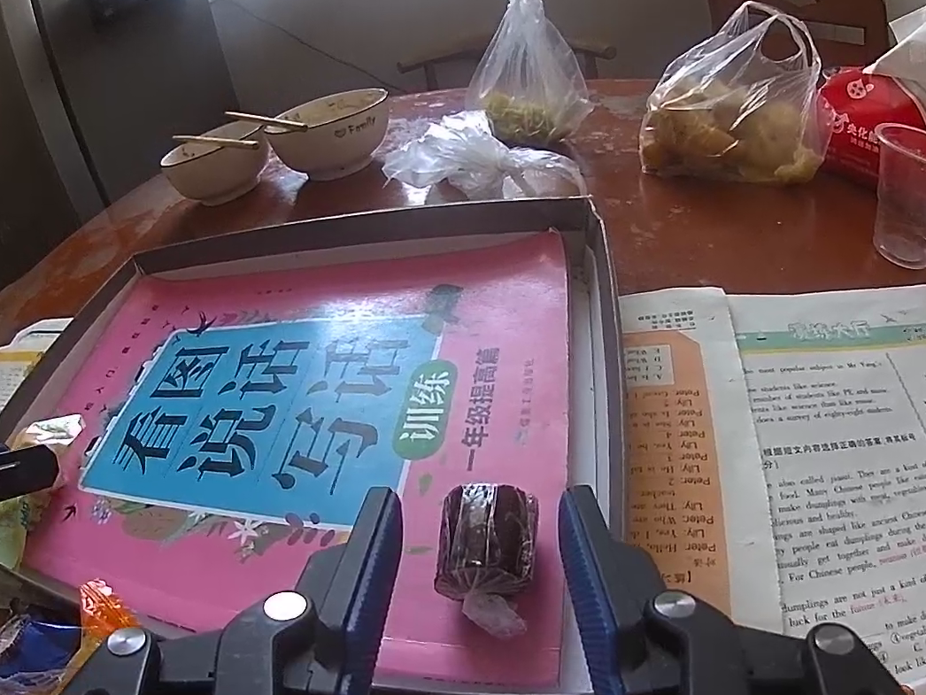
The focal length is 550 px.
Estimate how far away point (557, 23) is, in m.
1.059
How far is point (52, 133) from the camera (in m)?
0.636
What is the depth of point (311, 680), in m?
0.066
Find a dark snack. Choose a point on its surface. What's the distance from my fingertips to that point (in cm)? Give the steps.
Where the fingertips would meet: pixel (490, 512), depth ≈ 12.9 cm
Dark snack: pixel (488, 541), depth ≈ 13.6 cm
Forward = object depth - fingertip depth = 13.6 - 12.9 = 0.7 cm
Right of the fingertips ≈ 0.0 cm
Down from the fingertips ≈ 1.0 cm
Straight-line distance = √(forward² + right² + down²) = √(0.7² + 0.0² + 1.0²) = 1.2 cm
